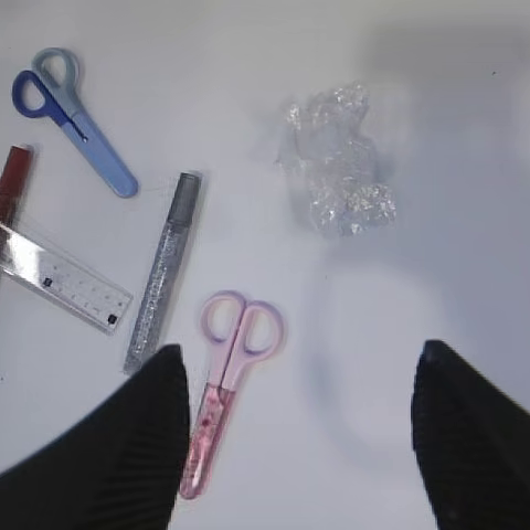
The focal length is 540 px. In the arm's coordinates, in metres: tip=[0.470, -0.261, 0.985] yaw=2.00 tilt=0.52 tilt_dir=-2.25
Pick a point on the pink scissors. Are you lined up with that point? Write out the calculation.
Pink scissors: pixel (232, 353)
Where the gripper would land: (375, 300)
Gap right in the picture ≈ -0.085 m
Gap up in the picture ≈ -0.032 m
Picture right, in the arm's axes = (cos(yaw), sin(yaw)) = (cos(2.00), sin(2.00)) = (-0.416, 0.909)
Picture up, in the arm's axes = (-sin(yaw), cos(yaw)) = (-0.909, -0.416)
Move = gap right × picture right + gap up × picture up = -0.085 × (-0.416, 0.909) + (-0.032) × (-0.909, -0.416) = (0.064, -0.064) m
Target = tip + move = (0.470, -0.261) + (0.064, -0.064) = (0.534, -0.325) m
Distance to move = √(0.064² + (-0.064)²) = 0.091 m
Lined up (within 0.02 m)? 0.091 ≥ 0.02, so no
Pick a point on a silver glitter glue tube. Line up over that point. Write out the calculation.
Silver glitter glue tube: pixel (173, 237)
Where the gripper would land: (375, 300)
Gap right in the picture ≈ -0.123 m
Gap up in the picture ≈ 0.038 m
Picture right, in the arm's axes = (cos(yaw), sin(yaw)) = (cos(2.00), sin(2.00)) = (-0.416, 0.909)
Picture up, in the arm's axes = (-sin(yaw), cos(yaw)) = (-0.909, -0.416)
Move = gap right × picture right + gap up × picture up = -0.123 × (-0.416, 0.909) + 0.038 × (-0.909, -0.416) = (0.017, -0.128) m
Target = tip + move = (0.470, -0.261) + (0.017, -0.128) = (0.487, -0.389) m
Distance to move = √(0.017² + (-0.128)²) = 0.129 m
Already lined up (within 0.02 m)? 0.129 ≥ 0.02, so no
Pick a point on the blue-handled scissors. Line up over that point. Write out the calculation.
Blue-handled scissors: pixel (63, 107)
Where the gripper would land: (375, 300)
Gap right in the picture ≈ -0.208 m
Gap up in the picture ≈ 0.126 m
Picture right, in the arm's axes = (cos(yaw), sin(yaw)) = (cos(2.00), sin(2.00)) = (-0.416, 0.909)
Picture up, in the arm's axes = (-sin(yaw), cos(yaw)) = (-0.909, -0.416)
Move = gap right × picture right + gap up × picture up = -0.208 × (-0.416, 0.909) + 0.126 × (-0.909, -0.416) = (-0.028, -0.241) m
Target = tip + move = (0.470, -0.261) + (-0.028, -0.241) = (0.442, -0.502) m
Distance to move = √((-0.028)² + (-0.241)²) = 0.243 m
Already lined up (within 0.02 m)? 0.243 ≥ 0.02, so no
